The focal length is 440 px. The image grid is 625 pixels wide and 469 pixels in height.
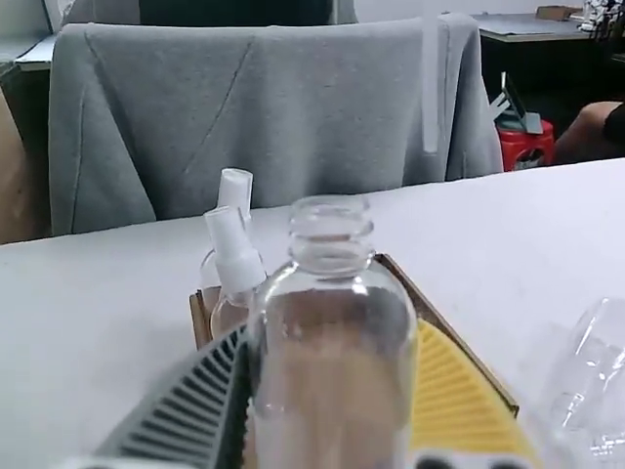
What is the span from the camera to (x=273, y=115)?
42.7 centimetres

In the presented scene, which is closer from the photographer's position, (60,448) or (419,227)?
(60,448)

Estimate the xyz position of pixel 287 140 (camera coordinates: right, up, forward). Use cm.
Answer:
(-1.4, 9.0, 44.0)

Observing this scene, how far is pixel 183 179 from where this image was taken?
45.1 centimetres

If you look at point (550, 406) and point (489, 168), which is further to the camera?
point (489, 168)

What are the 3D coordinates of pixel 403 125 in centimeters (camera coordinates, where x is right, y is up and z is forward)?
(10.7, 11.0, 46.5)

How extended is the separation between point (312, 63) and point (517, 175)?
0.833 ft

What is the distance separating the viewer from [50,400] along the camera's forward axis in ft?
0.934

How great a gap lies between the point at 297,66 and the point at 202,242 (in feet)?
0.606

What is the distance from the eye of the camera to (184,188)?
1.491ft

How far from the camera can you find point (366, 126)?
17.93 inches

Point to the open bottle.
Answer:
(331, 313)

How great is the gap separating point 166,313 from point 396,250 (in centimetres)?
19.5

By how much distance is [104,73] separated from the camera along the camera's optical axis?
1.297 feet

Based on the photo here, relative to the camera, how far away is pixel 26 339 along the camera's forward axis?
0.320m

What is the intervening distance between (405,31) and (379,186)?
0.155 meters

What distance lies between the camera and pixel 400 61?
0.434 meters

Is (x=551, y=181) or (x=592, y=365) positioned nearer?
(x=592, y=365)
